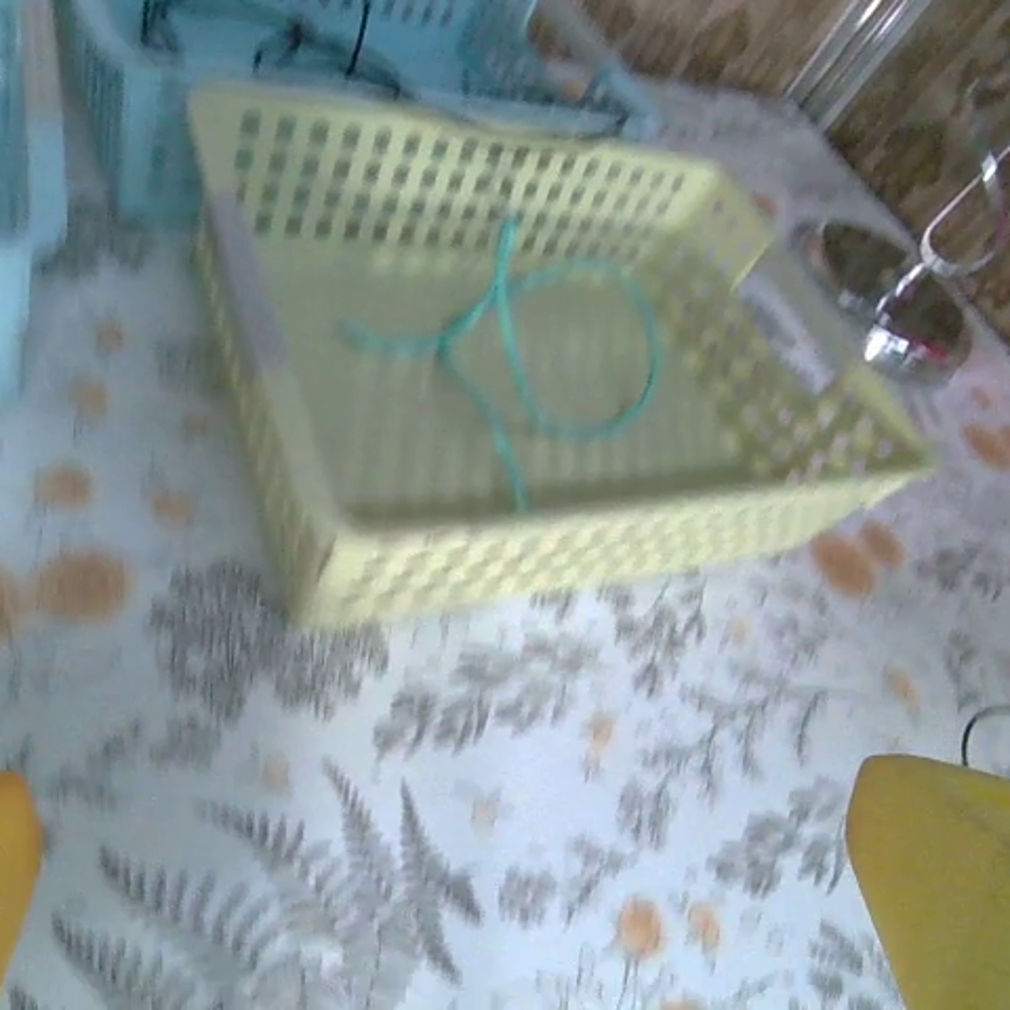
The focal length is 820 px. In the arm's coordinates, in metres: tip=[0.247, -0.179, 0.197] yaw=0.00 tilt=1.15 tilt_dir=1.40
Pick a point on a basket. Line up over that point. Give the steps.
Basket: pixel (356, 211)
Where the gripper would land: (208, 1005)
Error right in the picture: about 0.011 m
Error up in the picture: about 0.316 m
Picture right, in the arm's axes = (cos(yaw), sin(yaw)) = (cos(0.00), sin(0.00)) = (1.000, 0.000)
Picture up, in the arm's axes = (-sin(yaw), cos(yaw)) = (0.000, 1.000)
Move = error right * picture right + error up * picture up = 0.011 * (1.000, 0.000) + 0.316 * (0.000, 1.000) = (0.011, 0.316) m
Target = tip + move = (0.247, -0.179) + (0.011, 0.316) = (0.258, 0.137) m
Length of the move = sqrt(0.011^2 + 0.316^2) = 0.316 m
Lined up before moving (within 0.02 m)? 0.316 >= 0.02, so no
